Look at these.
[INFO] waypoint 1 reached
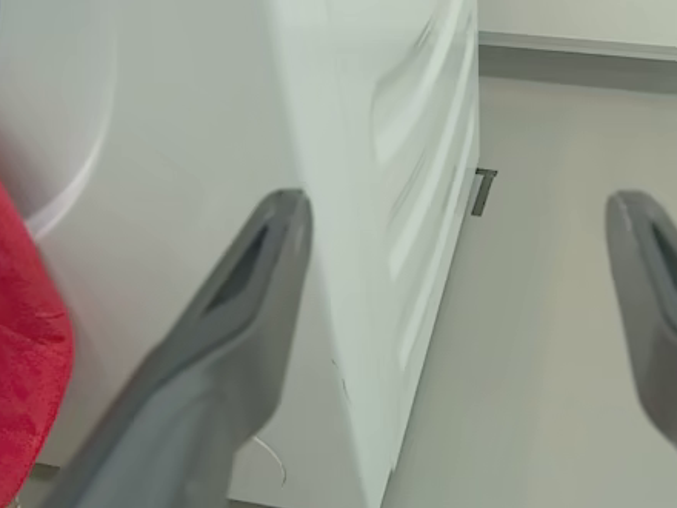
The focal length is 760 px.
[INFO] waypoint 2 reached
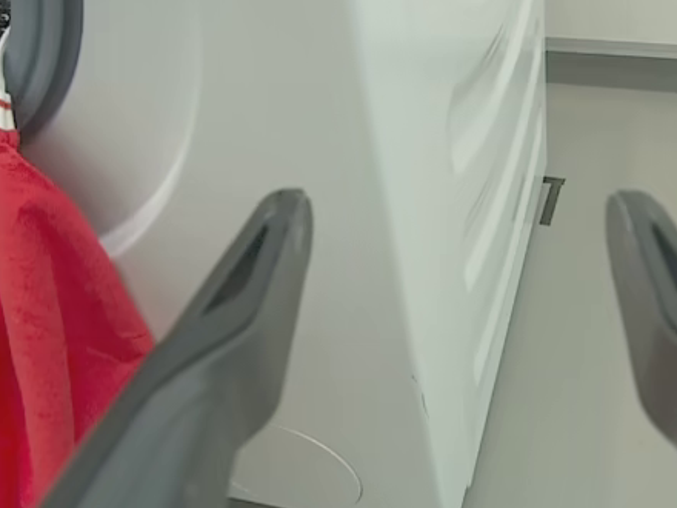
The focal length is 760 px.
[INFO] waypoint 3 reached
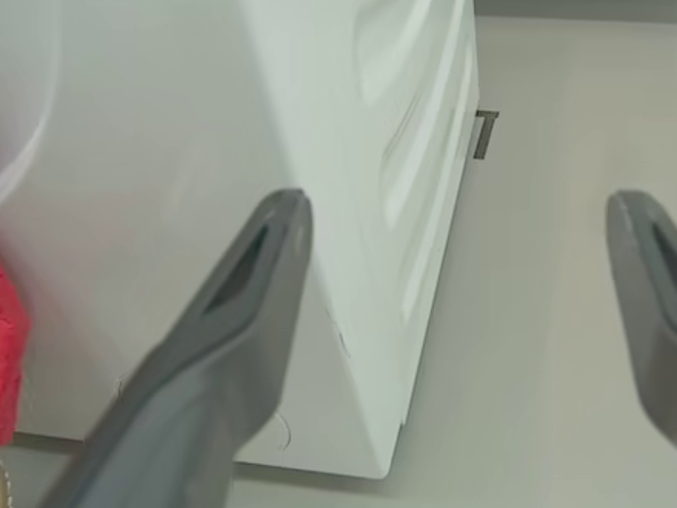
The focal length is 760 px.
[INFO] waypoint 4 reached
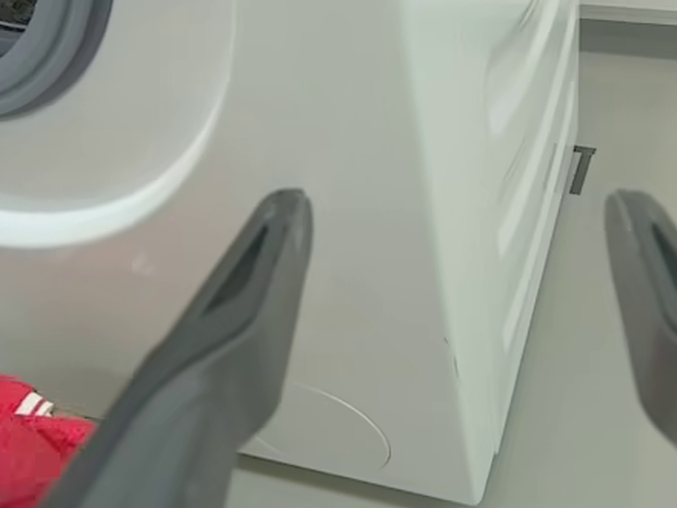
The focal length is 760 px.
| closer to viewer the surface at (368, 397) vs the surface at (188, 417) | surface at (188, 417) |
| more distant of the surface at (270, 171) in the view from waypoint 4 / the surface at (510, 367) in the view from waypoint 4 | surface at (510, 367) in the view from waypoint 4 |
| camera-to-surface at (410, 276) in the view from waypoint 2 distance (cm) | 36.0 |
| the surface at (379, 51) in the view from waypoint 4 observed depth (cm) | 28.2 |
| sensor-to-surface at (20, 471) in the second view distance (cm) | 42.5 |
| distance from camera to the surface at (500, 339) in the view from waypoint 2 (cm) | 61.6 |
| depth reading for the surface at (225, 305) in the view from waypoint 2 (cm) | 9.2 |
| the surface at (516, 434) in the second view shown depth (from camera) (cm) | 58.9 |
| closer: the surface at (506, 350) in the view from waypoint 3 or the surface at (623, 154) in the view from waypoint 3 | surface at (506, 350) in the view from waypoint 3 |
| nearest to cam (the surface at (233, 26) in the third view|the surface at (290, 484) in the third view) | surface at (233, 26) in the third view |
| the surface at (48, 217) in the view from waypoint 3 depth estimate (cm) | 37.8 |
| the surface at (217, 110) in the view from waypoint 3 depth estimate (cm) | 30.1 |
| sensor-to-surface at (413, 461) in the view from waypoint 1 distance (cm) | 58.5 |
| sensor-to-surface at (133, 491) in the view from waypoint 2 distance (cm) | 7.0 |
